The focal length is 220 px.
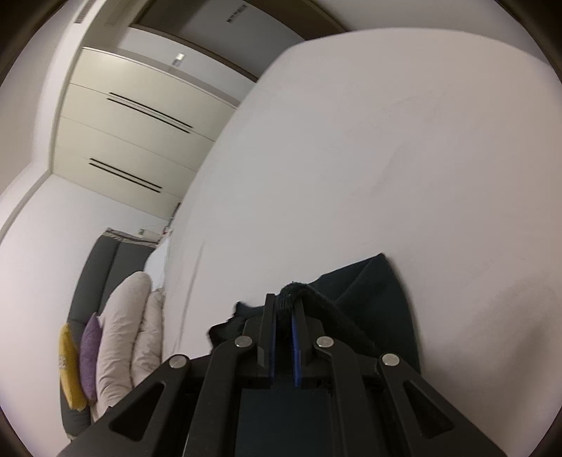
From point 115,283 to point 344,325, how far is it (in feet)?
6.236

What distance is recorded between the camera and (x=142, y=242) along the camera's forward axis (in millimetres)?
1890

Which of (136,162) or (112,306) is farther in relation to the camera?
(136,162)

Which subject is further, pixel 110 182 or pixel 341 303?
pixel 110 182

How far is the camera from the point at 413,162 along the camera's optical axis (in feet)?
0.572

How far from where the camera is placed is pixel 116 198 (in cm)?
205.4

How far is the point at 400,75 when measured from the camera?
20.7 cm

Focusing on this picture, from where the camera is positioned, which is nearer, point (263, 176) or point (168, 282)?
point (263, 176)

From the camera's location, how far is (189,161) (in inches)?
87.12

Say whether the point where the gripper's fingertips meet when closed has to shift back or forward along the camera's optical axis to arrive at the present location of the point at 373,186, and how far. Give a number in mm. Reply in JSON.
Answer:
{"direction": "forward", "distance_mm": 79}

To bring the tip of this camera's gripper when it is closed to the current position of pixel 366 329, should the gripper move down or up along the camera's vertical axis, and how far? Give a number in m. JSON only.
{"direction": "down", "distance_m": 0.030}

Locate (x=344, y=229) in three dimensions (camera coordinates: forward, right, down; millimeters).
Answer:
(226, 67, -14)

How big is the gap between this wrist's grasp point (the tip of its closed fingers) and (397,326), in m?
0.087

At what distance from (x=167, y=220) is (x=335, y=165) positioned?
282.1 centimetres

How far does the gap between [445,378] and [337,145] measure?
0.299m

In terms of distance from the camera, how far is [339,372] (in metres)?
0.061

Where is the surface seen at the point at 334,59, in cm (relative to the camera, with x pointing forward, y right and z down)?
(38.5, 13.0, -45.5)

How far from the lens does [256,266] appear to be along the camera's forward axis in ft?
1.144

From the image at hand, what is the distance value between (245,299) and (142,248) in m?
1.970

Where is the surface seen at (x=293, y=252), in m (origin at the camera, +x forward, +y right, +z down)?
(0.284, 0.015, 0.013)

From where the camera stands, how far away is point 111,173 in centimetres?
182.8

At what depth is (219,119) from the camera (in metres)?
2.083

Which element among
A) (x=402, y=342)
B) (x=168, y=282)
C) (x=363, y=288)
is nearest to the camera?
(x=402, y=342)

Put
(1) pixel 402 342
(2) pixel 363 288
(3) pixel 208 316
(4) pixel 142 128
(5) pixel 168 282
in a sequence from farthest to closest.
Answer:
1. (4) pixel 142 128
2. (5) pixel 168 282
3. (3) pixel 208 316
4. (2) pixel 363 288
5. (1) pixel 402 342

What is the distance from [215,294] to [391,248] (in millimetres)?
385

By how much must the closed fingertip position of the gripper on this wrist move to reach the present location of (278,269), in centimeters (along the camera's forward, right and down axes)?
(16.9, -0.5, 0.0)

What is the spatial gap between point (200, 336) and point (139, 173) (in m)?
2.347
